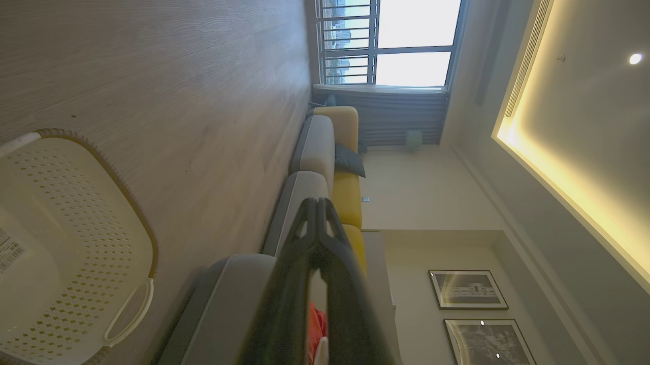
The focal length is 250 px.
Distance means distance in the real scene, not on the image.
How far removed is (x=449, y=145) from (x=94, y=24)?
4899 mm

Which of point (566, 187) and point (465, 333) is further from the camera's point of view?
point (566, 187)

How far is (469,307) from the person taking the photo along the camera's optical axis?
2515 millimetres

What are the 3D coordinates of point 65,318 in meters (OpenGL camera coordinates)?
(-0.405, -0.230, -0.368)

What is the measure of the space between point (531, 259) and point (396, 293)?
1.467 meters

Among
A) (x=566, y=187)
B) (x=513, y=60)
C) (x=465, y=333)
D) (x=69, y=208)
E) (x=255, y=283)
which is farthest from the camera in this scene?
(x=513, y=60)

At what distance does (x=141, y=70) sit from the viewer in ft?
2.009

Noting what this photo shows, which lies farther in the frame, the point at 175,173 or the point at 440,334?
the point at 440,334

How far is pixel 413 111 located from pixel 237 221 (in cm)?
371.8

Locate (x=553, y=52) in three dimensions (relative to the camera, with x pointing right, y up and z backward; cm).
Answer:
(269.3, 142.2, -273.3)

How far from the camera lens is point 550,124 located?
111.14 inches

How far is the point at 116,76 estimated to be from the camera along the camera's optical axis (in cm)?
54.3

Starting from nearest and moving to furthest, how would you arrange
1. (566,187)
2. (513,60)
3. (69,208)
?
(69,208) < (566,187) < (513,60)

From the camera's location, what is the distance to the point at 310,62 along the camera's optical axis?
3605 millimetres

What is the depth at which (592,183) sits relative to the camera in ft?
7.594

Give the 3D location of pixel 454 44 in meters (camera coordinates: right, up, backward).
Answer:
(2.156, 2.116, -3.958)

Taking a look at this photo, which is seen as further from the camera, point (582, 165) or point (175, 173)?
point (582, 165)

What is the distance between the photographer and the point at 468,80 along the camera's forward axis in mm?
3909

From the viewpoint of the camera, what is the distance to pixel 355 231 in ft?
7.643

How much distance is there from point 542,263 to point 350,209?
2.100 metres

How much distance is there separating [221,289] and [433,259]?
2892 mm

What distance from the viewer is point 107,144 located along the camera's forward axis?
520mm

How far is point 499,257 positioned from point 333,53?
3585 millimetres
